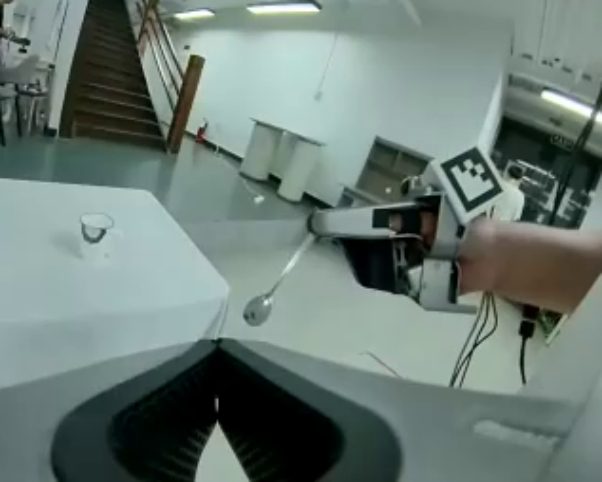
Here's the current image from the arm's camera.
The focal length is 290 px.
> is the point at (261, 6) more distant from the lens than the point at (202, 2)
no
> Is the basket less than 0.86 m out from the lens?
I can't find the basket in this picture.
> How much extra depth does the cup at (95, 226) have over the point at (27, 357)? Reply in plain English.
0.14 m farther.
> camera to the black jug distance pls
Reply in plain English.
I can't spot any black jug.
